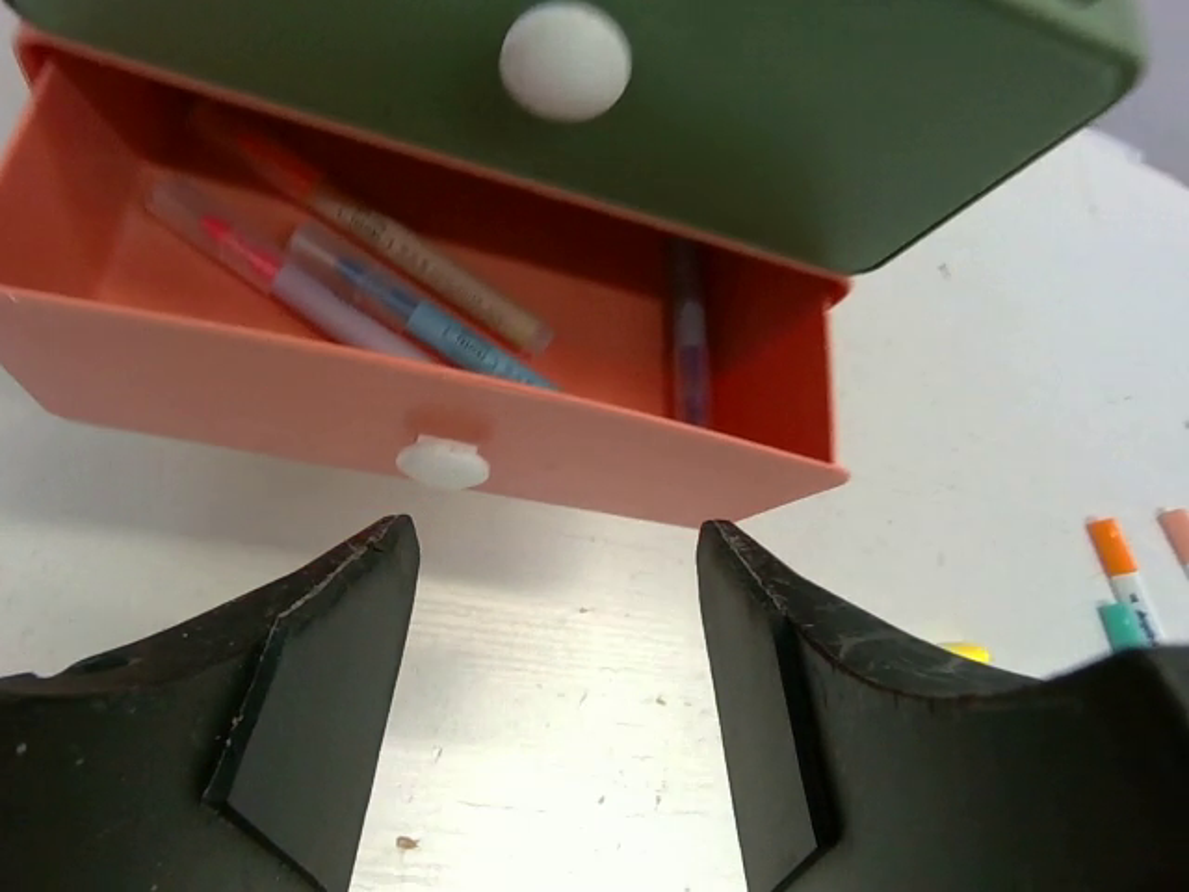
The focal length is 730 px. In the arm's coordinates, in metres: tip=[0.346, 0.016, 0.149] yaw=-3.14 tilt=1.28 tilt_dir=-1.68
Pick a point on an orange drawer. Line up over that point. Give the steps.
Orange drawer: pixel (186, 381)
Going straight down, the gripper lands at: (432, 624)
Error right in the picture ~ -0.074 m
Error up in the picture ~ 0.026 m
Picture right, in the arm's axes = (cos(yaw), sin(yaw)) = (cos(-3.14), sin(-3.14)) = (-1.000, -0.002)
Picture up, in the arm's axes = (-sin(yaw), cos(yaw)) = (0.002, -1.000)
Move = error right * picture right + error up * picture up = -0.074 * (-1.000, -0.002) + 0.026 * (0.002, -1.000) = (0.074, -0.026) m
New position = tip + move = (0.346, 0.016) + (0.074, -0.026) = (0.420, -0.010) m
Length of the move = sqrt(0.074**2 + (-0.026)**2) = 0.078 m
Lined up before the move (within 0.02 m)? 0.078 >= 0.02, so no
